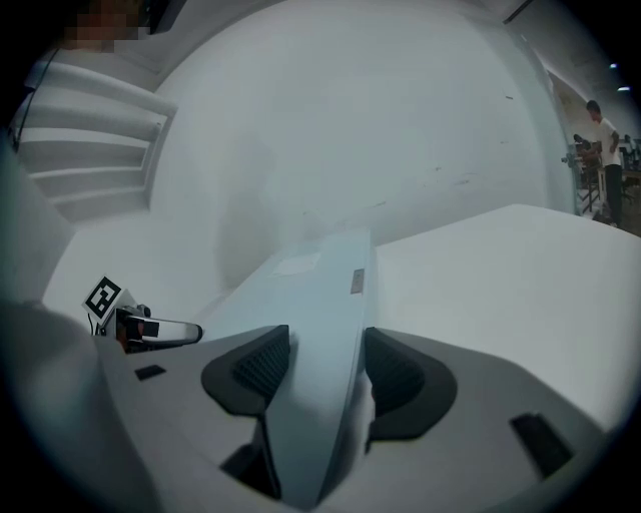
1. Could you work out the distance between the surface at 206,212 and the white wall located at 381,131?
85.1 cm
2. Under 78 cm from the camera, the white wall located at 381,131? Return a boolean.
true
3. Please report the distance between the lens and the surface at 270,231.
63.1 cm
